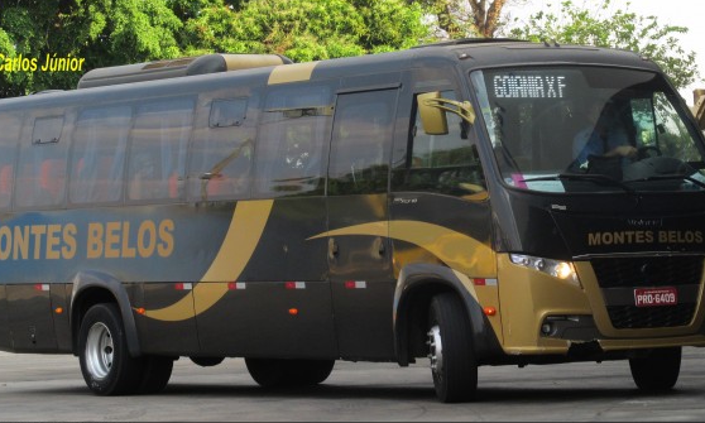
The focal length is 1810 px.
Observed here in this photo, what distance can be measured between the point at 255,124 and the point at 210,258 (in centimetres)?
136

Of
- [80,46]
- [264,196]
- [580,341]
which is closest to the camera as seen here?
[580,341]

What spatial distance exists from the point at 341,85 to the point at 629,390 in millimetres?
3644

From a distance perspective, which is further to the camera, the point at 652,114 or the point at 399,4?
the point at 399,4

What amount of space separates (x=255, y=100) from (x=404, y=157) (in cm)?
235

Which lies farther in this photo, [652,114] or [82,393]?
[82,393]

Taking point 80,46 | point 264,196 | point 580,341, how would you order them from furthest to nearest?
point 80,46 → point 264,196 → point 580,341

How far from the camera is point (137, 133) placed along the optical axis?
1819 cm

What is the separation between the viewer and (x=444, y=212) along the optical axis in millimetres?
14431

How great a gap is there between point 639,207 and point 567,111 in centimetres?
98

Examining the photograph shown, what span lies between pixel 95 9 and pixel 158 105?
27.1 meters

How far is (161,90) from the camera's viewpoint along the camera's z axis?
59.4 feet

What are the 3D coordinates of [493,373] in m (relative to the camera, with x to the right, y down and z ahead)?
(1.52, 1.75, 19.56)

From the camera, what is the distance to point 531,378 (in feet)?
59.8

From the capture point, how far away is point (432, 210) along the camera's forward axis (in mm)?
14548

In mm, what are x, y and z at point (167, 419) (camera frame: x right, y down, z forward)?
(-1459, 1644, 14280)

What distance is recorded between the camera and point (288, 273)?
16.2m

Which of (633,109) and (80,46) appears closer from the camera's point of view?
(633,109)

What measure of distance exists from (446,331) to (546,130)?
176 cm

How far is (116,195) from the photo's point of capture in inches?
719

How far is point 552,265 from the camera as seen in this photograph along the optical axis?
45.2 feet

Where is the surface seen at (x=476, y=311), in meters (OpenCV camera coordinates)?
(0.96, 0.77, 14.04)

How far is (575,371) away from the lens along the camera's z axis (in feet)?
63.1
